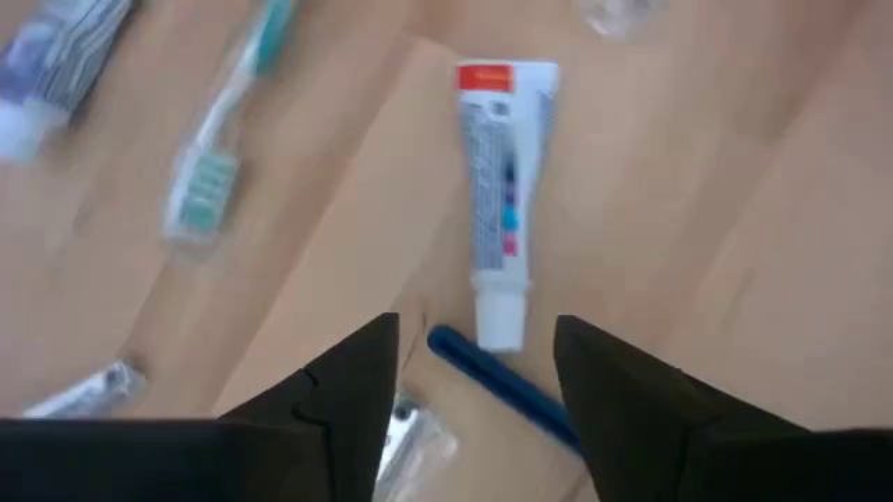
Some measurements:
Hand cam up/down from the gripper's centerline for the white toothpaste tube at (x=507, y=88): up
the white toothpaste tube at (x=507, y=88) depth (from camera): 15.8 cm
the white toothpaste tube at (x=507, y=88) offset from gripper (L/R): right by 1.2 cm
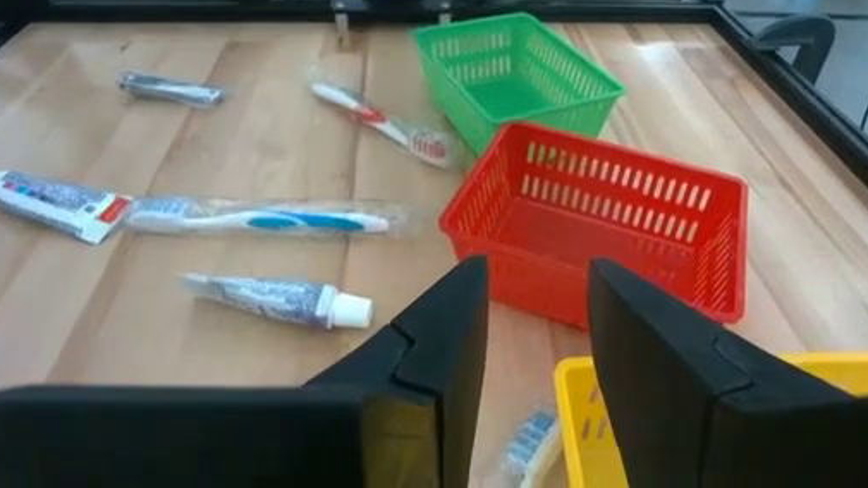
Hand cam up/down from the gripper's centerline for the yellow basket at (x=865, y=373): down
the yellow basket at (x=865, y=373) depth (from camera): 23.5 cm
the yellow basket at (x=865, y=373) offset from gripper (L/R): right by 14.6 cm
